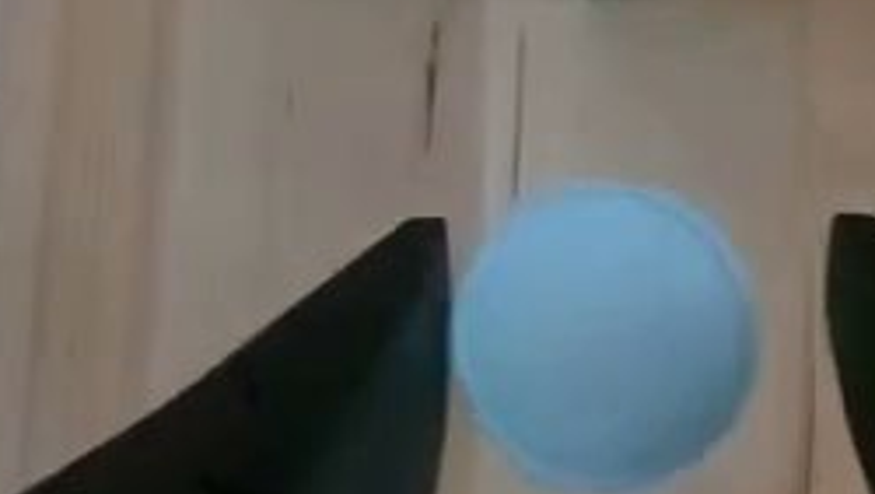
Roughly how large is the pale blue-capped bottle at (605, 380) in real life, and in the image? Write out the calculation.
Real size ~ 2.5 cm
Endpoints: (605, 183), (605, 492)
Apparent size = 492 - 183 = 309 px
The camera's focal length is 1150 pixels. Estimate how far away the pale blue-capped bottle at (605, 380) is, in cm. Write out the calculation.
Depth = focal length * real size / apparent size = 1150 * 2.5 / 309 = 9.3 cm
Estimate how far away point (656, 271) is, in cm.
9.6
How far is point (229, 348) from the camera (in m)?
0.157
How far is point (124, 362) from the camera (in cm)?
15.6
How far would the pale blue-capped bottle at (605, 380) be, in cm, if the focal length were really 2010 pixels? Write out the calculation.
Depth = focal length * real size / apparent size = 2010 * 2.5 / 309 = 16.3 cm
